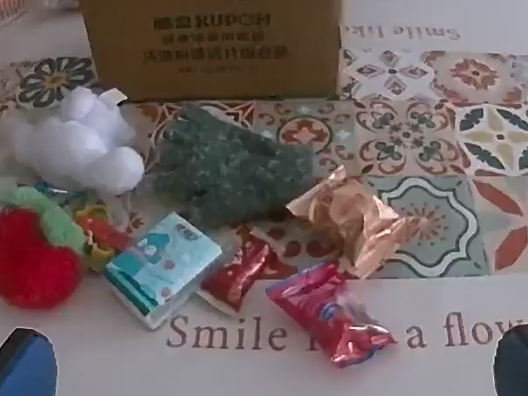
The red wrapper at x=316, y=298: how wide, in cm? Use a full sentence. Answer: The width of the red wrapper at x=316, y=298 is 3.8 cm.
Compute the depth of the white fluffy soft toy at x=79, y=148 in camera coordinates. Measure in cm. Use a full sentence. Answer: The distance from the camera to the white fluffy soft toy at x=79, y=148 is 41.0 cm.
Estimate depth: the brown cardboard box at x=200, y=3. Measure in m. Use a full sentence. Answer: Relative to the camera, the brown cardboard box at x=200, y=3 sits at a depth of 0.437 m.
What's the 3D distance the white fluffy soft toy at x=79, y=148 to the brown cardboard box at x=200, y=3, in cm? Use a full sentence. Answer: The white fluffy soft toy at x=79, y=148 and the brown cardboard box at x=200, y=3 sit about 15.8 cm from each other.
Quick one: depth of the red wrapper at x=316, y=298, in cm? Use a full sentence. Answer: Looking through the camera, the red wrapper at x=316, y=298 is about 33.9 cm away.
